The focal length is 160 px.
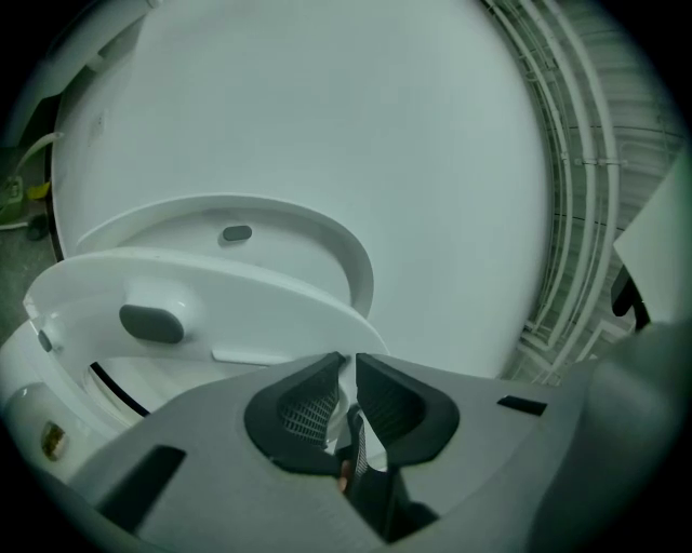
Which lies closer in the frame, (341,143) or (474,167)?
(341,143)

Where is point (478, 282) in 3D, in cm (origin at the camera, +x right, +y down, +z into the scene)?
(49.7, 3.3, 51.7)

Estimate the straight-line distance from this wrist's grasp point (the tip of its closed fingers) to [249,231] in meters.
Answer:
0.211

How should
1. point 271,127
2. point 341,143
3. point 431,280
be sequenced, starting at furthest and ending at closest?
point 431,280
point 341,143
point 271,127

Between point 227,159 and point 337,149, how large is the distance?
0.172 metres

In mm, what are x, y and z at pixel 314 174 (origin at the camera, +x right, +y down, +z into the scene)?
(-51, -159, 236)

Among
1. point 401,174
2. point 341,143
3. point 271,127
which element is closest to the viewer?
point 271,127

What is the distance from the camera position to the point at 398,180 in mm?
297

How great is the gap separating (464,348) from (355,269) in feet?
2.482

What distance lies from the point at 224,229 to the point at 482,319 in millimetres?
974

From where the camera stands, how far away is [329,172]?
24.5cm

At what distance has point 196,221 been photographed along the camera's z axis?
0.170 metres

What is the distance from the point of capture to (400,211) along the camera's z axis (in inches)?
12.64

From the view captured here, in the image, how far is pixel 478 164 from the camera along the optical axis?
0.350 meters

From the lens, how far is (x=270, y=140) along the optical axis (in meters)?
0.188

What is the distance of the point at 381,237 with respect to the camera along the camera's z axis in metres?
0.325

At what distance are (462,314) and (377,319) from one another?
0.395m

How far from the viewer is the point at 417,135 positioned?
0.899 feet

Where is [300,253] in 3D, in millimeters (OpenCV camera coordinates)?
(-75, -34, 261)

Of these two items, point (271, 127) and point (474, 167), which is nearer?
point (271, 127)

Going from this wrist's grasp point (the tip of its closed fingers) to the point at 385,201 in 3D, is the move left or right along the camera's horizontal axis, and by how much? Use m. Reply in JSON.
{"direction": "right", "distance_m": 0.070}

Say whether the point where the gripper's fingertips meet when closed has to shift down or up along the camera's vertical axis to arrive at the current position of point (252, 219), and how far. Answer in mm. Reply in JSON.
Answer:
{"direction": "up", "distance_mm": 130}

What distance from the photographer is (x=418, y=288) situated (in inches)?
16.31

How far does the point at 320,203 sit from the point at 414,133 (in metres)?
0.265

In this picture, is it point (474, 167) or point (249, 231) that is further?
point (474, 167)

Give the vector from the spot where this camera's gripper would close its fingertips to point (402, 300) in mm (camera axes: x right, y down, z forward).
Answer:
(138, 17, 297)

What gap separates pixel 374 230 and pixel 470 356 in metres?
0.966
